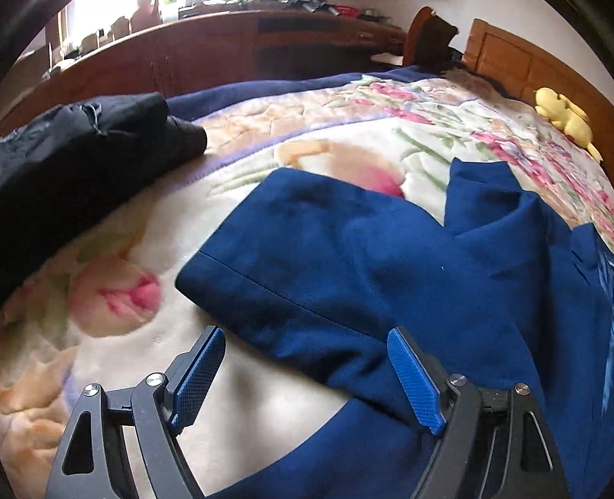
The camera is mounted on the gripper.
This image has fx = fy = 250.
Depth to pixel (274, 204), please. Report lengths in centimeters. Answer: 15.1cm or so.
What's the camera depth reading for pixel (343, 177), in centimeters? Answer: 19.5cm or so.
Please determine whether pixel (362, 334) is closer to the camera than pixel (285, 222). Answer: Yes
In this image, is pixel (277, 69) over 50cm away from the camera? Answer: Yes
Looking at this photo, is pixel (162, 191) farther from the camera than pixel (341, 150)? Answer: No
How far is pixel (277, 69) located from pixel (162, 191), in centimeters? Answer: It's about 99.3cm.
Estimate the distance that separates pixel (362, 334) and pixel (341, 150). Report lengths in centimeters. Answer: Roughly 18.0cm in a straight line.
